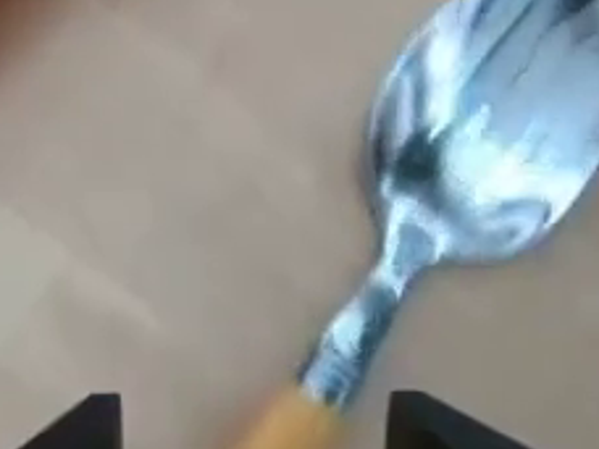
<question>Which one is more distant from the lens: pixel column 395, row 324 or pixel column 106, row 416?</question>
<answer>pixel column 395, row 324</answer>
<question>How far does the camera sit from the spoon located at column 442, row 174?</question>
<answer>approx. 6.2 in</answer>
<question>Between pixel column 518, row 111 and the spoon located at column 442, row 174, what's the distance?</question>
<answer>approx. 0.7 in</answer>
<question>Distance from pixel column 426, row 198 to pixel column 487, row 192?</question>
<answer>approx. 0.4 in</answer>
<question>dist pixel column 219, row 59 to pixel column 395, row 324?</question>
<answer>approx. 2.4 in</answer>
<question>Depth reading at pixel column 153, row 361?</question>
<answer>approx. 5.9 in</answer>
<question>Compute the depth of pixel column 219, row 59 in camera coordinates.</question>
<answer>approx. 6.7 in</answer>
